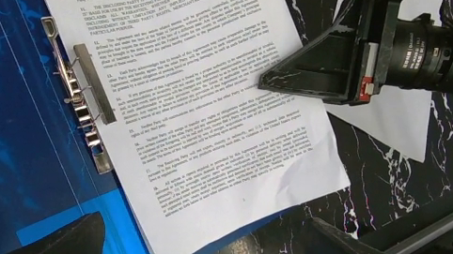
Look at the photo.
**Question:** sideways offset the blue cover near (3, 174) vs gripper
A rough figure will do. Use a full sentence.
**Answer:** To line the gripper up with the blue cover, it needs to move 160 millimeters left.

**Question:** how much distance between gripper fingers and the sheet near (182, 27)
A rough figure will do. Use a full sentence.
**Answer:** The distance from the fingertips to the sheet near (182, 27) is 272 millimeters.

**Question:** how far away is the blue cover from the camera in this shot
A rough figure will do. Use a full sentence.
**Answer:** Looking through the camera, the blue cover is about 284 millimeters away.

